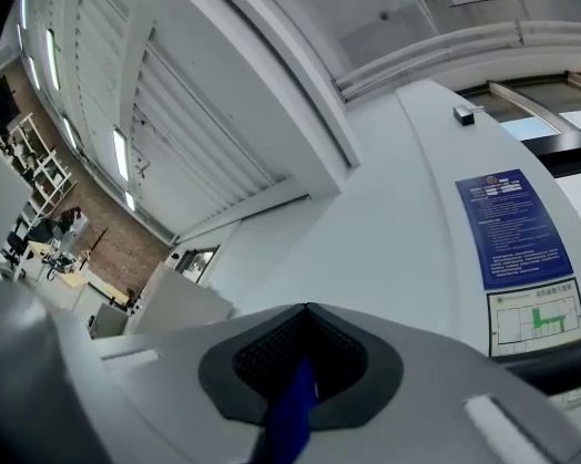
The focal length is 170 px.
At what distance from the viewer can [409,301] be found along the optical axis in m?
0.41

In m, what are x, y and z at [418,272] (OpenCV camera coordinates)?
(0.402, 0.136, 0.436)

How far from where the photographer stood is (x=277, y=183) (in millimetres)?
1563

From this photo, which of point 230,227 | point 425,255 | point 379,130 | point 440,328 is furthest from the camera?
point 230,227

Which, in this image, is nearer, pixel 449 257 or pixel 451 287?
pixel 451 287

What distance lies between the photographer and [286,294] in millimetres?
780

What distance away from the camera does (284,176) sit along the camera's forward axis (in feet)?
4.88

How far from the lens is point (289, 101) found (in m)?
0.75

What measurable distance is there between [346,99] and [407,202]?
2673 mm

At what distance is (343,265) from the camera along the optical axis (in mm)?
665

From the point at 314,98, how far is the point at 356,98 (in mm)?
2112

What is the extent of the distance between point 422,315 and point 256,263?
0.99 metres

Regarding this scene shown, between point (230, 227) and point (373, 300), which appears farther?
point (230, 227)

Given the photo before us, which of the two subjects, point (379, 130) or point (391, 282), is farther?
point (379, 130)

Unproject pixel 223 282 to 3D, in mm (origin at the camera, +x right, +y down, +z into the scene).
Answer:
(-541, 409, 1297)

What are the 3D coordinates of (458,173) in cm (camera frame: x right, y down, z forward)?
(70.7, -24.6, 48.1)

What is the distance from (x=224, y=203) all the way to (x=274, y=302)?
177.8 cm

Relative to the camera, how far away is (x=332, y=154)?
3.224 feet

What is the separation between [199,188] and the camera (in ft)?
7.08

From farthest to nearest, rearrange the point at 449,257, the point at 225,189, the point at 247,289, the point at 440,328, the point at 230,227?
the point at 230,227 > the point at 225,189 > the point at 247,289 > the point at 449,257 > the point at 440,328

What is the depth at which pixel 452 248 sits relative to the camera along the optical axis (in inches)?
15.16

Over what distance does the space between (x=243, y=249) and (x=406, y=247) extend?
4.037 feet

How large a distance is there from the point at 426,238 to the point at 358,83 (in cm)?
282.6
